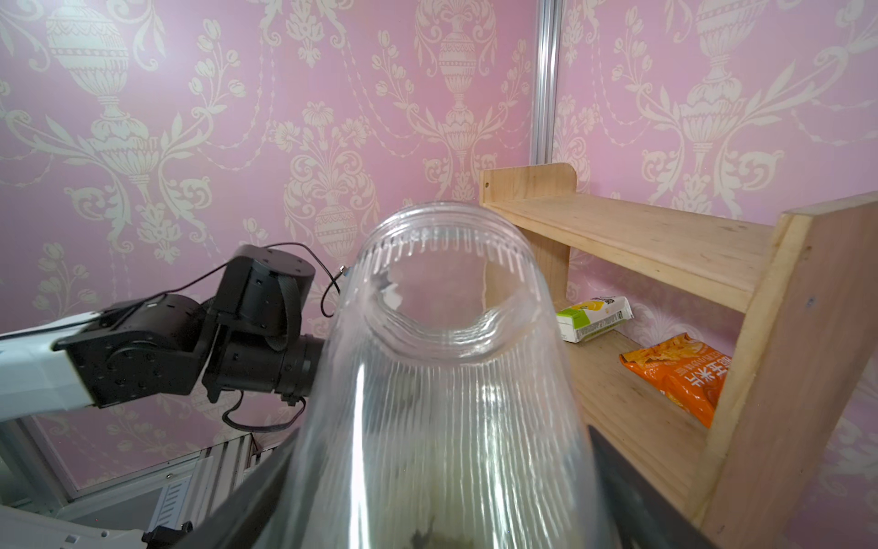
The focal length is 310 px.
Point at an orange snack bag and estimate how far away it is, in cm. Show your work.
Pixel: (681, 364)
Endpoints: (662, 394), (701, 341)
Apparent size = sqrt((701 - 662)^2 + (394 - 341)^2) = 66 px
Physical size ≈ 9.1 cm
Distance from the camera = focal length * physical size / apparent size = 310 * 9.1 / 66 = 42.7 cm
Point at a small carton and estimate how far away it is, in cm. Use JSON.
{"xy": [592, 317], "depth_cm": 51.4}
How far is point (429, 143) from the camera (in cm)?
63.7
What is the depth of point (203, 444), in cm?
63.3
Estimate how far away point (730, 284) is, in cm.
20.8
